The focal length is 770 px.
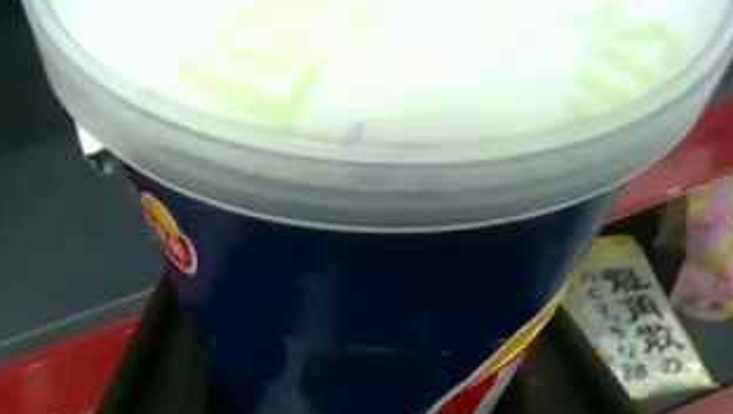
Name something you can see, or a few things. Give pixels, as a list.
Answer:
- cylindrical dark-blue crisp can (362, 165)

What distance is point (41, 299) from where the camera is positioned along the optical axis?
0.334m

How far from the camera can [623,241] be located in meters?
0.867

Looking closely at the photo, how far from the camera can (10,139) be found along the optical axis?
422 mm

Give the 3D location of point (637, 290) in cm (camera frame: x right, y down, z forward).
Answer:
(28.3, 9.0, 82.0)

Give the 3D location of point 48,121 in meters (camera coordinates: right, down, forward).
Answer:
(-0.184, -0.050, 0.432)

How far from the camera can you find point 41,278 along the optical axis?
34.4cm

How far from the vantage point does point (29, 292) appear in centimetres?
33.8

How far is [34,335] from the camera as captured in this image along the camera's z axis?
31.9 centimetres

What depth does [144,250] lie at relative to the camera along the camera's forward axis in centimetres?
35.2

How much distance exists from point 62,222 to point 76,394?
0.092 m

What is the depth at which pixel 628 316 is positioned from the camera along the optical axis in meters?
0.795
